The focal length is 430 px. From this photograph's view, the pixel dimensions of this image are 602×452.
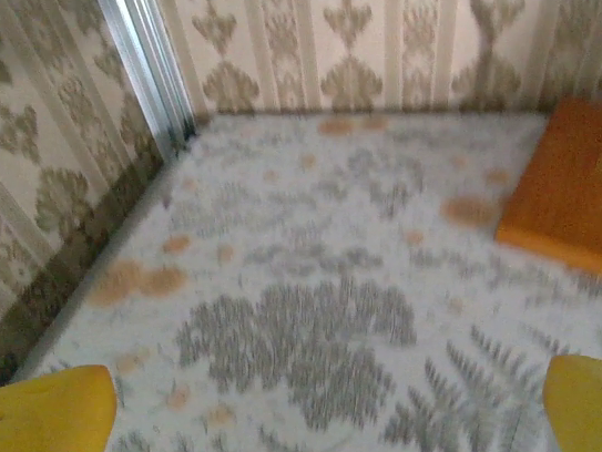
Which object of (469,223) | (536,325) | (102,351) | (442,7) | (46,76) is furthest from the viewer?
(442,7)

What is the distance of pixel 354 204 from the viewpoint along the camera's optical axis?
36.5 cm

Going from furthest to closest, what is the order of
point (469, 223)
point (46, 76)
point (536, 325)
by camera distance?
point (46, 76)
point (469, 223)
point (536, 325)

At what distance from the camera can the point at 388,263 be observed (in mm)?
312

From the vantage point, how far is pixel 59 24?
381 mm

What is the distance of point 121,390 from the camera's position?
268 millimetres

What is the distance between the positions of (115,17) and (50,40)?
0.082m

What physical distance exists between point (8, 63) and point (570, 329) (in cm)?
43.7

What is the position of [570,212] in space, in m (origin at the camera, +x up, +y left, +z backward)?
(0.010, -0.193, -0.299)

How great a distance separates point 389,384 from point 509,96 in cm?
34.5

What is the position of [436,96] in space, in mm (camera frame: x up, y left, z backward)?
(139, -146, -458)

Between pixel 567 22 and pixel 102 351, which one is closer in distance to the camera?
pixel 102 351

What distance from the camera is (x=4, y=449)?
0.220ft

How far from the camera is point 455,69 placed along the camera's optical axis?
0.436 m

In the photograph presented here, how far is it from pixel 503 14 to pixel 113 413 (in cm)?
44.8

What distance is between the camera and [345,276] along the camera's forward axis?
309 mm

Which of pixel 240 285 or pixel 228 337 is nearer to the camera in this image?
pixel 228 337

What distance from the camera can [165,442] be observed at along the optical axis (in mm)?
240

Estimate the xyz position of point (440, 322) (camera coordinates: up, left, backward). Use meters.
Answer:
(-0.061, -0.088, -0.269)

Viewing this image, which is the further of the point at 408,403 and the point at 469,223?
the point at 469,223

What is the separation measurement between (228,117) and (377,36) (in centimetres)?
19.1

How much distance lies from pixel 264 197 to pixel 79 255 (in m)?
0.183

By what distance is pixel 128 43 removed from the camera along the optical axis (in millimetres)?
448
